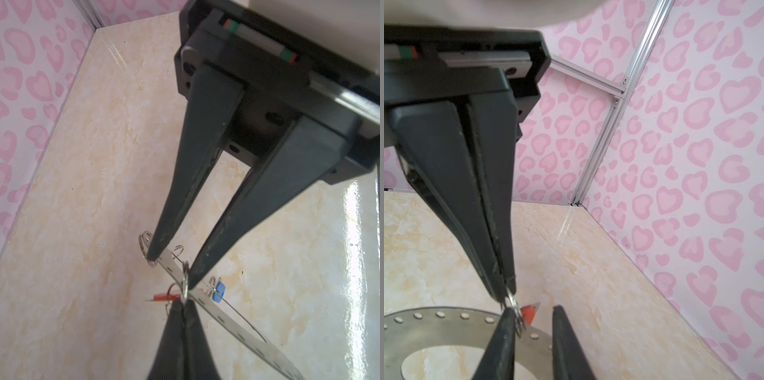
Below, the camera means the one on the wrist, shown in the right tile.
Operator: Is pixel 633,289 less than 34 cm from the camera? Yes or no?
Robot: No.
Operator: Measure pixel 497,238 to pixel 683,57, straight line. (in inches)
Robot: About 29.8 in, straight-line.
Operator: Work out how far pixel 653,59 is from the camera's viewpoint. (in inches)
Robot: Looks like 29.3 in.
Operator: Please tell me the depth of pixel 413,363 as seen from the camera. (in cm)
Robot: The camera is 24.5 cm from pixel 413,363.
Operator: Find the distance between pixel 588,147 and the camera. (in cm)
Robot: It's roughly 84.3 cm from the lens.
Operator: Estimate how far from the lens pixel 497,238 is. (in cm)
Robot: Its depth is about 8.6 cm.
